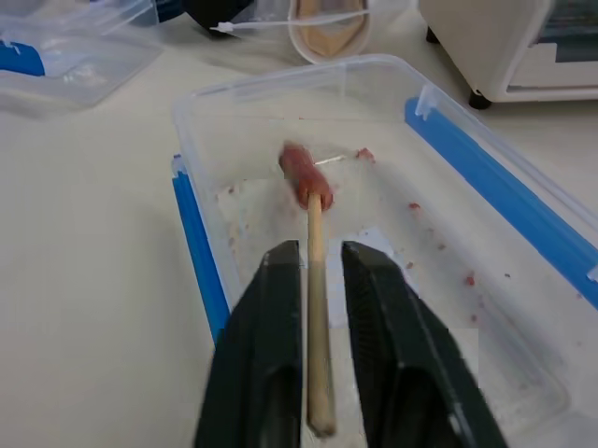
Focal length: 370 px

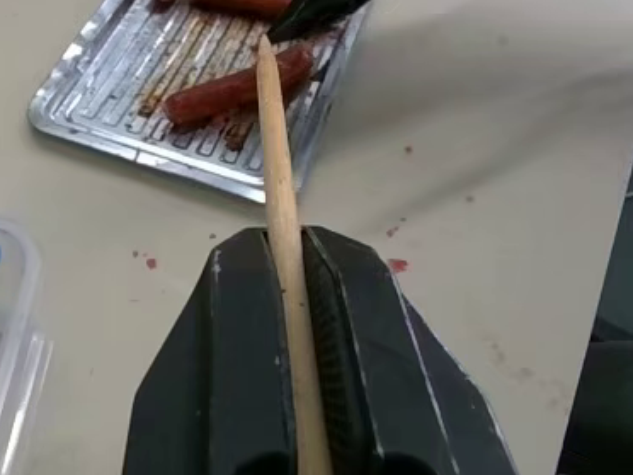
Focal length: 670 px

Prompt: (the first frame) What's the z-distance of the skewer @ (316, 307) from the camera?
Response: about 89 mm

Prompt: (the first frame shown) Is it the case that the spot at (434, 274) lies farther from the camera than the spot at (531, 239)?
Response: yes

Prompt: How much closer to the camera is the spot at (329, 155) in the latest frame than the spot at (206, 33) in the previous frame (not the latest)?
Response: 86 mm

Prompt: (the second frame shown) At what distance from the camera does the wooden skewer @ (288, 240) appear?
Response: about 95 mm

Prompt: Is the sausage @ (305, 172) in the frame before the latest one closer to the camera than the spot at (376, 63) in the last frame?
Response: yes

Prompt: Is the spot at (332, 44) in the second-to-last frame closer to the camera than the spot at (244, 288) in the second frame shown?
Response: no

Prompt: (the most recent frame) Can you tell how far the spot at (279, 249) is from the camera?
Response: about 93 mm

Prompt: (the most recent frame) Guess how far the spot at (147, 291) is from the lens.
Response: about 273 mm

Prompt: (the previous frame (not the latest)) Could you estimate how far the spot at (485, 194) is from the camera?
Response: about 187 mm

